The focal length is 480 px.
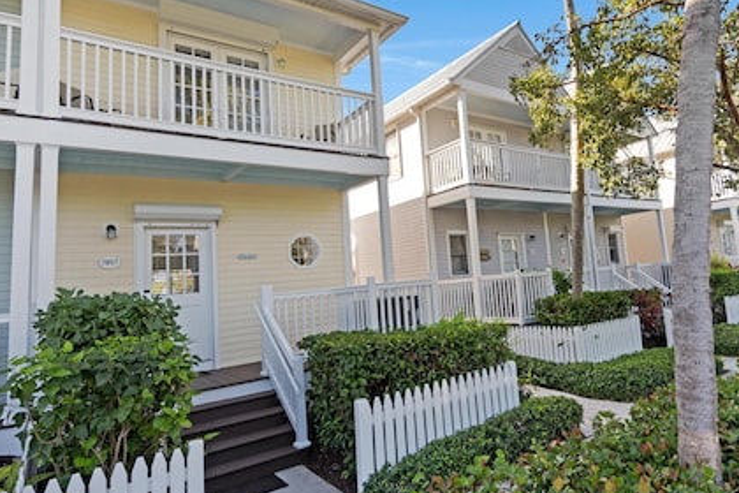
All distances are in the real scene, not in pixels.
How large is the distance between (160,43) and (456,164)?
272 inches

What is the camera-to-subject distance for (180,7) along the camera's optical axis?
828 cm

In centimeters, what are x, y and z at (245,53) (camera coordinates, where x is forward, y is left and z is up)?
(902, 224, 359)

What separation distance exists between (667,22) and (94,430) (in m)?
7.48

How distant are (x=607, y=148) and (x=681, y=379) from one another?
556 centimetres

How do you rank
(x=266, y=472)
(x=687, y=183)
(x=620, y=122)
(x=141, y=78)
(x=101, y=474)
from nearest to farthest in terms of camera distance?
(x=687, y=183) → (x=101, y=474) → (x=266, y=472) → (x=620, y=122) → (x=141, y=78)

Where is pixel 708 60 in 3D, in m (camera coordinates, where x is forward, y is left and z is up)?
(2.57, -2.03, 1.11)

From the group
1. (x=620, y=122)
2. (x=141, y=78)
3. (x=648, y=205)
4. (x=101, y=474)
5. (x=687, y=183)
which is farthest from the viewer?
(x=648, y=205)

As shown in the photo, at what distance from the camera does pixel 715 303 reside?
496 inches

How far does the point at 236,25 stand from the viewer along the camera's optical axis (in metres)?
8.85

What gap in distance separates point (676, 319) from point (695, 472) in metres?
0.80

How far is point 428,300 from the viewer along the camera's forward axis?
8261 millimetres

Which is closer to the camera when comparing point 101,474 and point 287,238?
point 101,474

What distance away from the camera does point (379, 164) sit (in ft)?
26.9

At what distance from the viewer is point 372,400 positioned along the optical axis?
219 inches

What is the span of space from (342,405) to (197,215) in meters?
4.54

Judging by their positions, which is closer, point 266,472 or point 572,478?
point 572,478

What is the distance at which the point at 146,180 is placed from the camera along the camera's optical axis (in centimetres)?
806

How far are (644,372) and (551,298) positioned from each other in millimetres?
2686

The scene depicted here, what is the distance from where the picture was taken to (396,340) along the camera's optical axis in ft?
18.7

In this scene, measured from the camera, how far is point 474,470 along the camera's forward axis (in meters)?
2.80

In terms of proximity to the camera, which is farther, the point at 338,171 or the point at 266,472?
the point at 338,171

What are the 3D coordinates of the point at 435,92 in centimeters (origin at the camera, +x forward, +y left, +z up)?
(1209, -175, 402)
